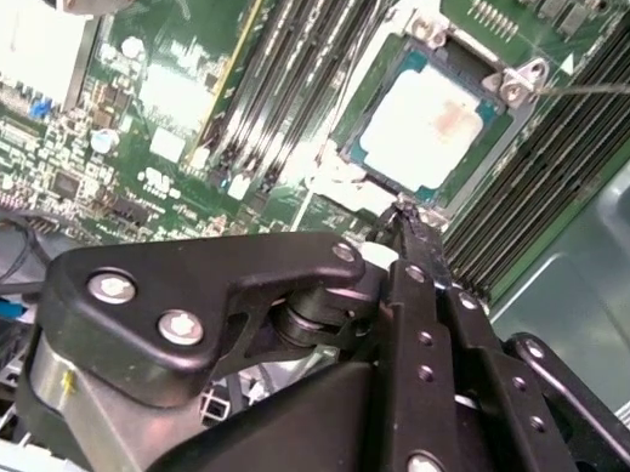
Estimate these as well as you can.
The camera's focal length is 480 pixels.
Question: Find the true width of the cpu. Answer in cm. Number only.
Answer: 4.4

